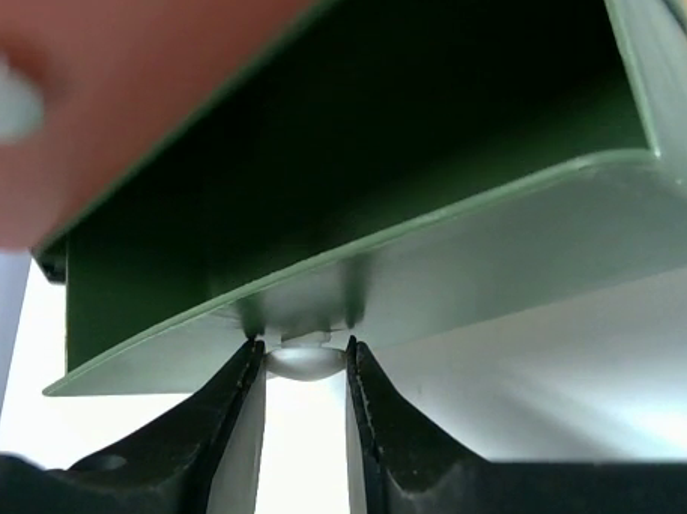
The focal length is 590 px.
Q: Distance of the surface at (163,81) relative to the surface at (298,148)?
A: It comes to 9.7cm.
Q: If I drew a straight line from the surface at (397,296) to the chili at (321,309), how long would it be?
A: I'd need a view that shows the chili, and this one doesn't.
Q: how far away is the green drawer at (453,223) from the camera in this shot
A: Its depth is about 9.0cm.
